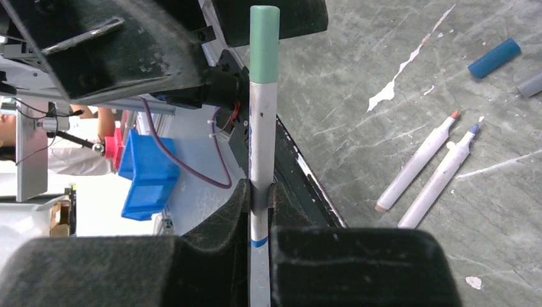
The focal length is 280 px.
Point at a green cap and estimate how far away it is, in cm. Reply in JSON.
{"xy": [264, 14], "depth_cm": 10.8}
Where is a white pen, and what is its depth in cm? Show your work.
Position in the image: (437, 137)
Edge pixels: (377, 210), (458, 111)
Apparent size = √((458 - 377)² + (210 - 111)²) = 128 px
Real size ≈ 11.1 cm
Depth = focal length · real size / apparent size = 280 · 11.1 / 128 = 24.3 cm
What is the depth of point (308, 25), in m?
0.131
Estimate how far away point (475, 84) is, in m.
0.216
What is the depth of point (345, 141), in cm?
31.4
